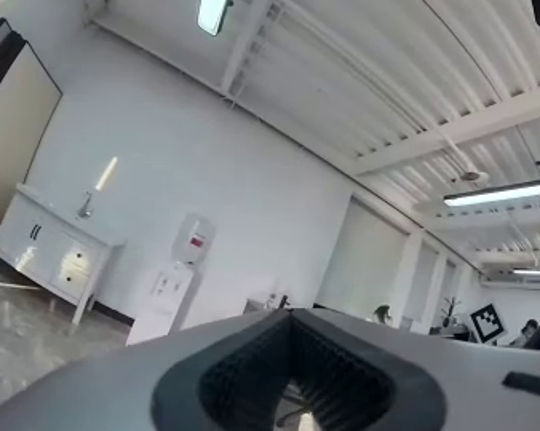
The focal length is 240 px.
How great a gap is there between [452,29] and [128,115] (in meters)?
3.13

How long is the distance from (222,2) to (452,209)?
406.1 cm

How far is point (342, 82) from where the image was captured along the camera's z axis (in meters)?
2.04

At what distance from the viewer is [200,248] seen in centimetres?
228.6

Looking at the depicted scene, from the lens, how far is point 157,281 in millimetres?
2027

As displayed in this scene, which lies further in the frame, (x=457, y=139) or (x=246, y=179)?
(x=246, y=179)

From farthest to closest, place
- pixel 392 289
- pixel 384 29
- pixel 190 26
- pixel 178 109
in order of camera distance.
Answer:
pixel 392 289
pixel 178 109
pixel 190 26
pixel 384 29

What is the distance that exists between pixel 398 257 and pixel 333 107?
285.0 centimetres

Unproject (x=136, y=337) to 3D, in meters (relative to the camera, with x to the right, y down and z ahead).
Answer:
(-1.182, 1.091, 1.919)

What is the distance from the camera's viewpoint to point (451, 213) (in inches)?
132.22

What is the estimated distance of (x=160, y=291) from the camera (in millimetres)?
2029

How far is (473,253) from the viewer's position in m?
4.00

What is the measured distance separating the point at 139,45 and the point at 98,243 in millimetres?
2277

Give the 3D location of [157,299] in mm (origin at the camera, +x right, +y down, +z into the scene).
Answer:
(-992, 747, 2014)

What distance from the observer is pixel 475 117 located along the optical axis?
157.2 cm

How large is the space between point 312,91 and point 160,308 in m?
2.58

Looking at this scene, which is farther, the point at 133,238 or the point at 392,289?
the point at 392,289

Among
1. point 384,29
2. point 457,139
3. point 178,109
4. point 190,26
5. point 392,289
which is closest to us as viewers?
point 384,29

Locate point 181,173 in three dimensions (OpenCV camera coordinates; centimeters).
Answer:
(-98.6, -45.8, 258.4)

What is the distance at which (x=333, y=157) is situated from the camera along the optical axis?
3117 millimetres

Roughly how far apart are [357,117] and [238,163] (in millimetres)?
1465

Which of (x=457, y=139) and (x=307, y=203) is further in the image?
(x=307, y=203)

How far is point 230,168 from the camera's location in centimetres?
278.8
